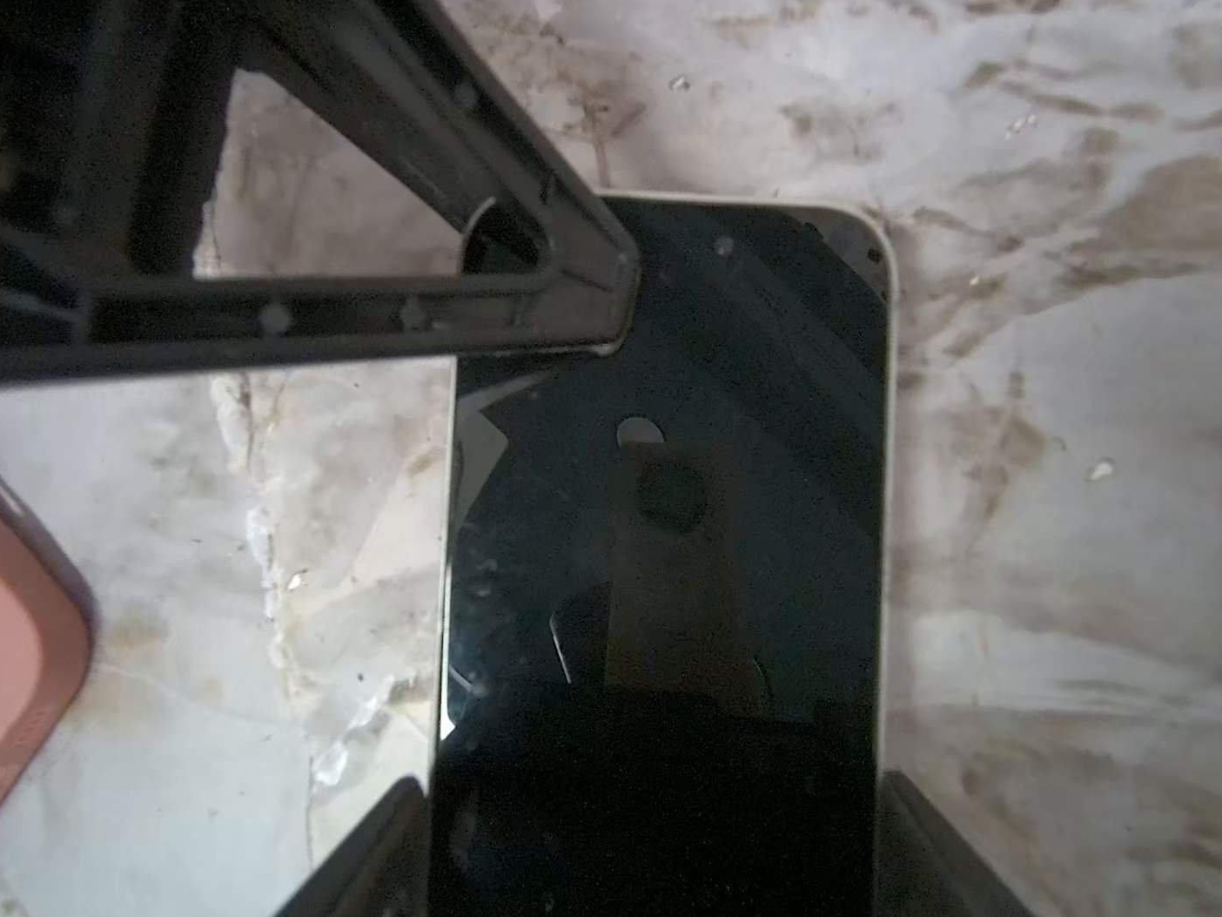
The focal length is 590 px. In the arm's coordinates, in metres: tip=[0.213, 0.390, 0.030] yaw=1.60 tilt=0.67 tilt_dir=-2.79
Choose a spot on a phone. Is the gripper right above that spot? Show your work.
Phone: pixel (668, 542)
Spot straight below the gripper: (648, 803)
Offset right in the image ≈ 0.004 m
Offset up in the image ≈ 0.039 m
Image right, in the arm's axes = (cos(yaw), sin(yaw)) = (cos(1.60), sin(1.60)) = (-0.029, 1.000)
Image up, in the arm's axes = (-sin(yaw), cos(yaw)) = (-1.000, -0.029)
Move = offset right × image right + offset up × image up = 0.004 × (-0.029, 1.000) + 0.039 × (-1.000, -0.029) = (-0.039, 0.003) m
Target = tip + move = (0.213, 0.390) + (-0.039, 0.003) = (0.174, 0.393) m
Length of the move = √((-0.039)² + 0.003²) = 0.039 m
Lined up (within 0.02 m)? 0.039 ≥ 0.02, so no
